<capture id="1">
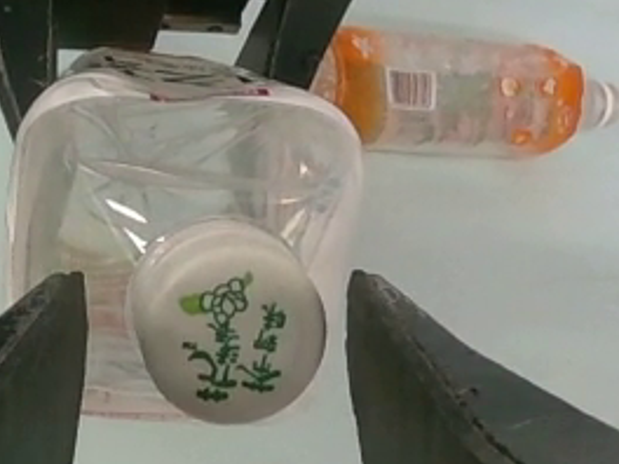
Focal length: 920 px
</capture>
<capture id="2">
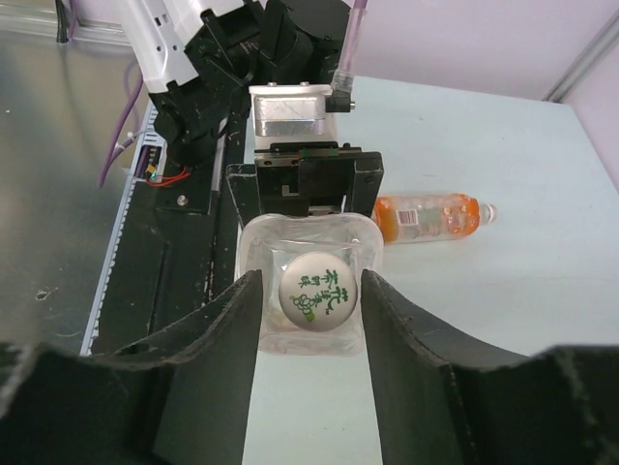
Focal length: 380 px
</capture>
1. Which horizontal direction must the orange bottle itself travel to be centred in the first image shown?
left
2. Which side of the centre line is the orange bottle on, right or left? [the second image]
right
